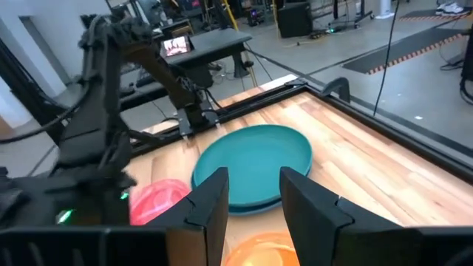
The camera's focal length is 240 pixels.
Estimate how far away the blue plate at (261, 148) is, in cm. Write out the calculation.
Actual span ≈ 25.2 cm
Edge pixels: (195, 166), (310, 166)
Apparent span = 310 − 195 = 115 px
Depth = focal length × actual span ÷ apparent span = 240 × 25.2 ÷ 115 = 52.6 cm
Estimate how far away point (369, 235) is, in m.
0.049
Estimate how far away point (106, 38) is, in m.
0.349
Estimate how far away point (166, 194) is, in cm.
53.0
